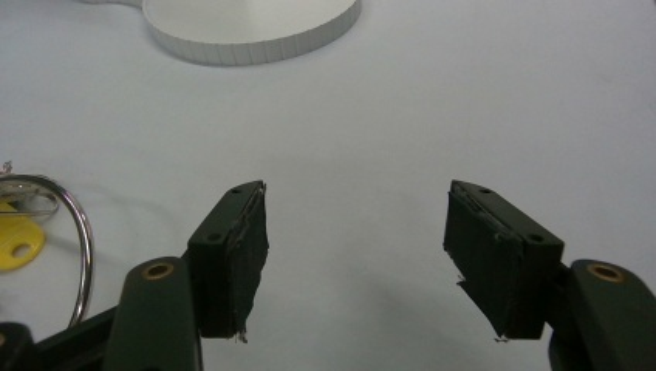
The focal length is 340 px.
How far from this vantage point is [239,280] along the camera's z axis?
2.91 inches

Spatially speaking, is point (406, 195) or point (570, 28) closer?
point (406, 195)

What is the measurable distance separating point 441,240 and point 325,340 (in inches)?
2.52

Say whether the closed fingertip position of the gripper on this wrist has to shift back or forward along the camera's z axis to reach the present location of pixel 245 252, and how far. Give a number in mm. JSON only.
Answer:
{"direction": "back", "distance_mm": 34}

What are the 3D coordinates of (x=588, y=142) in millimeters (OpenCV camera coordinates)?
(138, -22, 176)

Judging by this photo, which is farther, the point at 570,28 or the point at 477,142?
the point at 570,28

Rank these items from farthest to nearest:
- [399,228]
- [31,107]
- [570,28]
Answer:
[570,28] > [31,107] > [399,228]

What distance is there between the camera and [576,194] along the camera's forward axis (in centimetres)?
15.7

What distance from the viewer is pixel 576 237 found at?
14.4 cm

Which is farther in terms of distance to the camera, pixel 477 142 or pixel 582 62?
pixel 582 62

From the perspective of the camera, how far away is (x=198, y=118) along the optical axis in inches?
7.64

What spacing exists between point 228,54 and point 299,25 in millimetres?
52

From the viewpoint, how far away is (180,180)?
168 millimetres

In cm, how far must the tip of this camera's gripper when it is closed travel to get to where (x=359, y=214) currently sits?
4.2

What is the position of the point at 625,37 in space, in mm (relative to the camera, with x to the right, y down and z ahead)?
(206, -102, 231)

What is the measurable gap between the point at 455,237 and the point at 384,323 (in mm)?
54

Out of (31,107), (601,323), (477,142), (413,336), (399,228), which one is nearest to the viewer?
(601,323)

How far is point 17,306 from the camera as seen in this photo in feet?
0.43

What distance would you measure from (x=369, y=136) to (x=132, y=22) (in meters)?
0.22

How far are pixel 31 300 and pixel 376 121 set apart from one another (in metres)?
0.18

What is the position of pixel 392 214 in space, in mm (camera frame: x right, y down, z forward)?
(29, 13, 153)

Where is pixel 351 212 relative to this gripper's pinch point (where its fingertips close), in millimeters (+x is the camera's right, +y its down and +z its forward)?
(2, 6, 42)

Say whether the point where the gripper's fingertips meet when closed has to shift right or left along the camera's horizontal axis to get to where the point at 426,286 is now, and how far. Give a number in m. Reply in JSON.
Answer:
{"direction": "right", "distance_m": 0.030}

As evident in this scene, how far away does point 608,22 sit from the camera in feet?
0.80

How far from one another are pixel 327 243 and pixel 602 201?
12.9cm

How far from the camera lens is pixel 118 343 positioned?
51mm

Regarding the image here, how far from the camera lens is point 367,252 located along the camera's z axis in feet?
0.47
